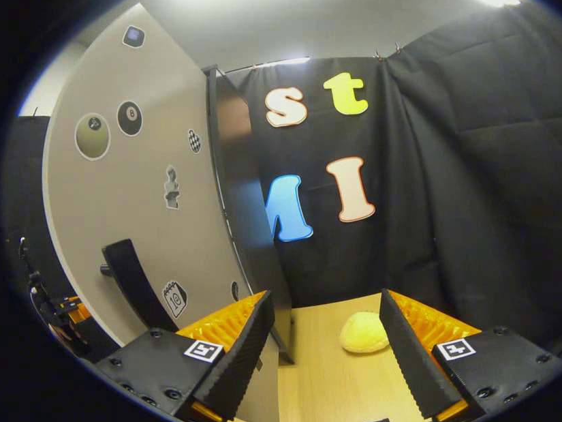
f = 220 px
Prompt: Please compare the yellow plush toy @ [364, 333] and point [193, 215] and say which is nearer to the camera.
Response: point [193, 215]

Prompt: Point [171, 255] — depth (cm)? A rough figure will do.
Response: ~23 cm

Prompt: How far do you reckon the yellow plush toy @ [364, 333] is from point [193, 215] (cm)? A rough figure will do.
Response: ~58 cm

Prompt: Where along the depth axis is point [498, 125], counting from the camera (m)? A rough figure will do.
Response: ~0.39 m

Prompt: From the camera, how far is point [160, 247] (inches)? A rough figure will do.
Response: ~8 in

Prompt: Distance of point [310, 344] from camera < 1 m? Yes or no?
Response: yes

